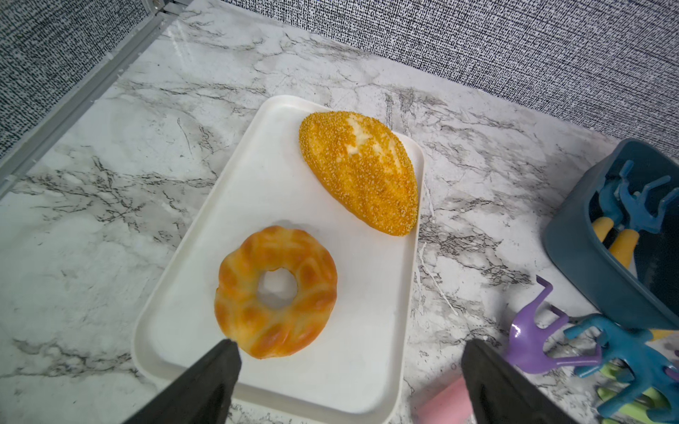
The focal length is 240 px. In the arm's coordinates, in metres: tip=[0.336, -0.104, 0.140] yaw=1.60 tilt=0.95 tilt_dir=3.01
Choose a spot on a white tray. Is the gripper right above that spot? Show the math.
White tray: pixel (338, 382)
Going straight down, the gripper lands at: (315, 345)
Gap right in the image ≈ 0.020 m
Gap up in the image ≈ -0.027 m
Image right, in the arm's axes = (cos(yaw), sin(yaw)) = (cos(1.60), sin(1.60)) = (-0.029, 1.000)
Image up, in the arm's axes = (-sin(yaw), cos(yaw)) = (-1.000, -0.029)
Move = gap right · image right + gap up · image up = 0.020 · (-0.029, 1.000) + (-0.027) · (-1.000, -0.029) = (0.026, 0.021) m
Target = tip + move = (0.336, -0.104) + (0.026, 0.021) = (0.362, -0.083) m
Length of the move = √(0.026² + 0.021²) = 0.033 m
Lined up (within 0.02 m)? 0.033 ≥ 0.02, so no
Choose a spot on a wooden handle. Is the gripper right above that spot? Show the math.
Wooden handle: pixel (623, 246)
Going straight down, the gripper lands at: (315, 345)
Gap right in the image ≈ 0.352 m
Gap up in the image ≈ 0.094 m
Image right, in the arm's axes = (cos(yaw), sin(yaw)) = (cos(1.60), sin(1.60)) = (-0.029, 1.000)
Image up, in the arm's axes = (-sin(yaw), cos(yaw)) = (-1.000, -0.029)
Move = gap right · image right + gap up · image up = 0.352 · (-0.029, 1.000) + 0.094 · (-1.000, -0.029) = (-0.104, 0.349) m
Target = tip + move = (0.336, -0.104) + (-0.104, 0.349) = (0.232, 0.245) m
Length of the move = √((-0.104)² + 0.349²) = 0.364 m
Lined up (within 0.02 m)? 0.364 ≥ 0.02, so no
